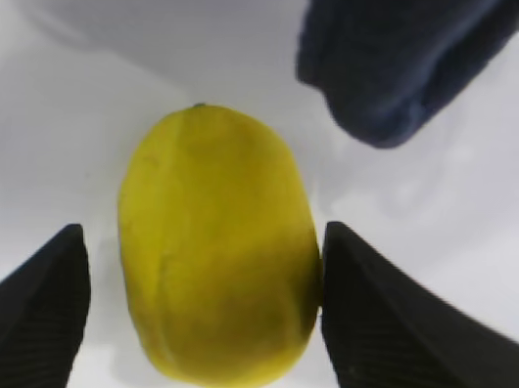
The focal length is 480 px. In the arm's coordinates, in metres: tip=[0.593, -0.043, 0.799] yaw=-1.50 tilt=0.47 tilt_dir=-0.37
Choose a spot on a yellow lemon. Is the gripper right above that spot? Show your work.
Yellow lemon: at (215, 251)
Where the gripper would land: (203, 255)
Error right in the image: about -0.003 m
Error up in the image: about 0.005 m
Image right, in the arm's axes = (cos(yaw), sin(yaw)) = (cos(-1.50), sin(-1.50)) = (0.071, -0.997)
Image up, in the arm's axes = (-sin(yaw), cos(yaw)) = (0.997, 0.071)
Move = error right * image right + error up * image up = -0.003 * (0.071, -0.997) + 0.005 * (0.997, 0.071) = (0.005, 0.003) m
Target = tip + move = (0.593, -0.043) + (0.005, 0.003) = (0.598, -0.040) m
Length of the move = sqrt(0.005^2 + 0.003^2) = 0.006 m
Lined up (within 0.02 m)? 0.006 < 0.02, so yes
